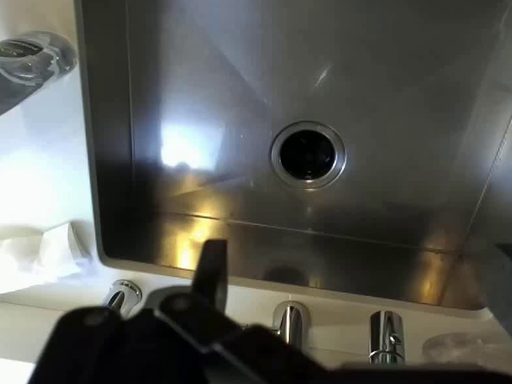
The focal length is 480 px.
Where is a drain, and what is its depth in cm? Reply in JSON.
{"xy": [309, 150], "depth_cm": 76.1}
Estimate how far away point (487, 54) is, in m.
0.657
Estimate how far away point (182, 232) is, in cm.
80.1
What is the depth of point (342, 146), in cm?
75.2
